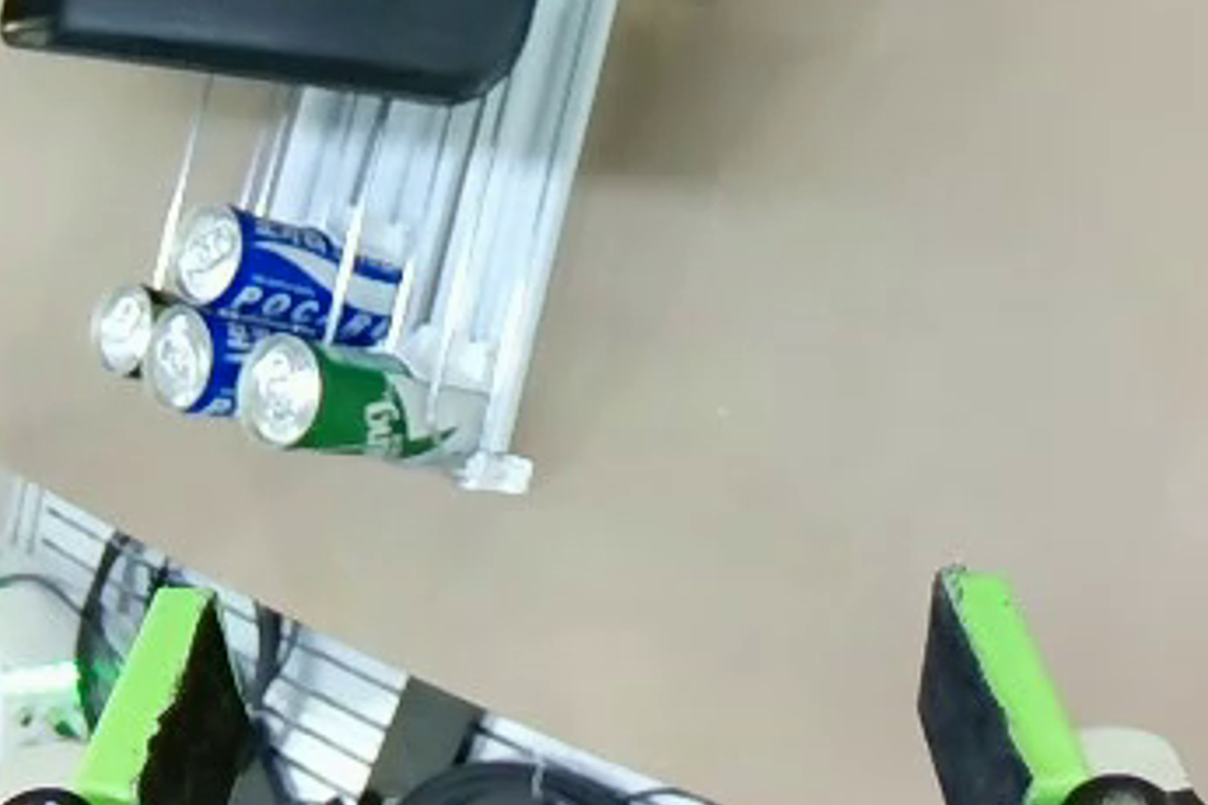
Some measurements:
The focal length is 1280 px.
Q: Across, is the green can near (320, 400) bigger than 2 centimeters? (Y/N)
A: Y
